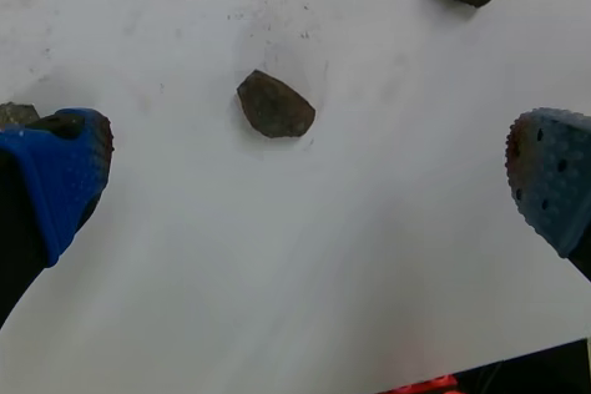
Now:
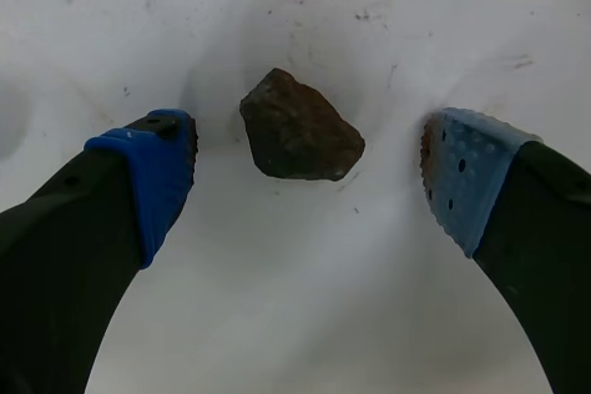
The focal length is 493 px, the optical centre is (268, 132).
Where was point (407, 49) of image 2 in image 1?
[332, 54]
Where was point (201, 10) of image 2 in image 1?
[210, 36]
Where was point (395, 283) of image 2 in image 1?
[347, 223]
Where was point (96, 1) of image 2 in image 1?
[146, 33]
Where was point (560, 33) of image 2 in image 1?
[416, 40]
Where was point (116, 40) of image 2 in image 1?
[157, 56]
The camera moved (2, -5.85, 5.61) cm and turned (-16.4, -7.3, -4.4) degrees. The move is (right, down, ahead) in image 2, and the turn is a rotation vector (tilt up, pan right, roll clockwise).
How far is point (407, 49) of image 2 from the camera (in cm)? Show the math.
Same point in image 1: (332, 54)
Lens distortion: small
Corrected for the turn = (332, 54) rotated by (16.4, 7.3, 4.4) degrees = (419, -98)
Disparity in y = -98 - 49 = -147 px
Pixels from centre = -98 - 132 = -230 px
Depth = (focal length * move down - pixels from centre * move ahead) / disparity = (493 * (-5.85) - (-230) * 5.61) / (-147) = (-2884.05 - (-1290.3)) / (-147) = -1593.75 / (-147) = 10.8 cm
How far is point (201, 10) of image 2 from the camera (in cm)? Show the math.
Same point in image 1: (210, 36)
Lens distortion: small
Corrected for the turn = (210, 36) rotated by (16.4, 7.3, 4.4) degrees = (285, -125)
Disparity in y = -125 - 10 = -135 px
Pixels from centre = -125 - 132 = -257 px
Depth = (focal length * move down - pixels from centre * move ahead) / disparity = (493 * (-5.85) - (-257) * 5.61) / (-135) = (-2884.05 - (-1441.77)) / (-135) = -1442.28 / (-135) = 10.7 cm
